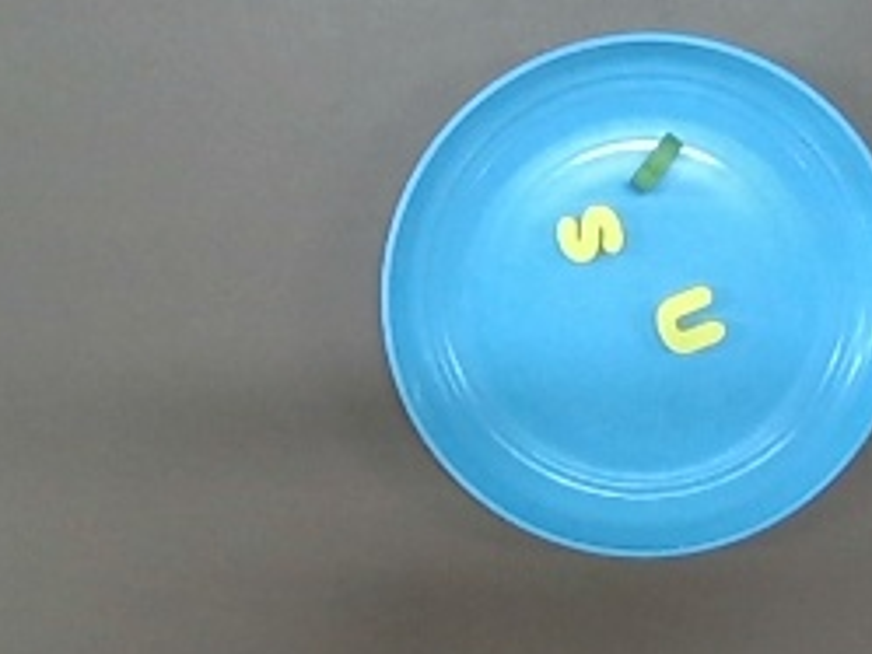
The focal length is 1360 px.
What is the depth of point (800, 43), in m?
0.514
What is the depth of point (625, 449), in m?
0.534
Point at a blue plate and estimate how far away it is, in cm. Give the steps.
Position in the image: (635, 428)
Opposite edges: (647, 36), (647, 554)
Size in pixels = 554 - 36 = 518 px
True size ≈ 19.6 cm
Distance = focal length · true size / size in pixels = 1360 · 19.6 / 518 = 51.5 cm
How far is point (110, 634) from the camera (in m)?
0.558
